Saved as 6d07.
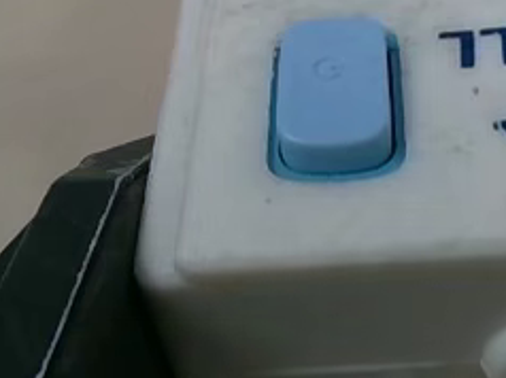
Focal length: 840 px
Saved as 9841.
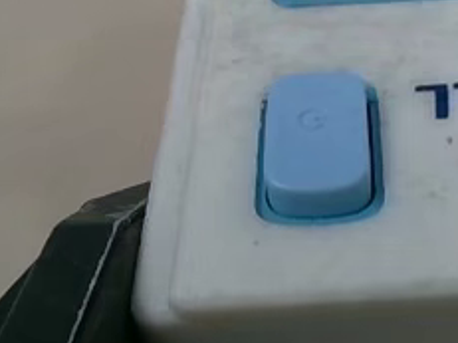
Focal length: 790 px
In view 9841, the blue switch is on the right.
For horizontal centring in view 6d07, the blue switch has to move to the left.
